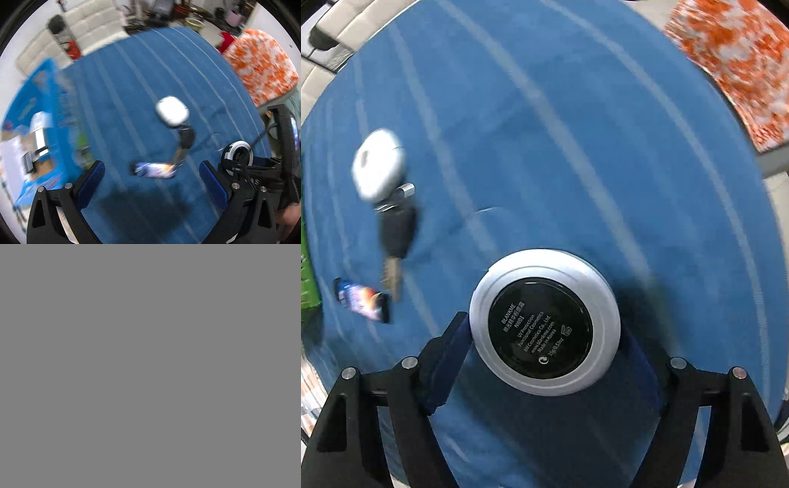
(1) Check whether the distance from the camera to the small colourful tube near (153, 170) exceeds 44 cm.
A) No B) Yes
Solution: A
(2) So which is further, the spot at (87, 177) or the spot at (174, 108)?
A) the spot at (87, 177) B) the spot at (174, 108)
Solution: B
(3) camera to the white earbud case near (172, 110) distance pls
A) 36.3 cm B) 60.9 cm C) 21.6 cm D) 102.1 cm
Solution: C
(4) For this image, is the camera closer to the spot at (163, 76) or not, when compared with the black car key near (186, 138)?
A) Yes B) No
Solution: B
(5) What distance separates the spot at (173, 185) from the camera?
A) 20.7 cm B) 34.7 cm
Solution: A
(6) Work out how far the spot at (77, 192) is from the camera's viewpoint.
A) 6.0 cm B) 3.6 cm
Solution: A
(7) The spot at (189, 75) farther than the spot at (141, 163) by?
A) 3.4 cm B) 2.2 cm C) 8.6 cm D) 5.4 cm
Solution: A
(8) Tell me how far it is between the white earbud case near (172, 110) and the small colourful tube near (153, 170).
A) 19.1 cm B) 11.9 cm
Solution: B
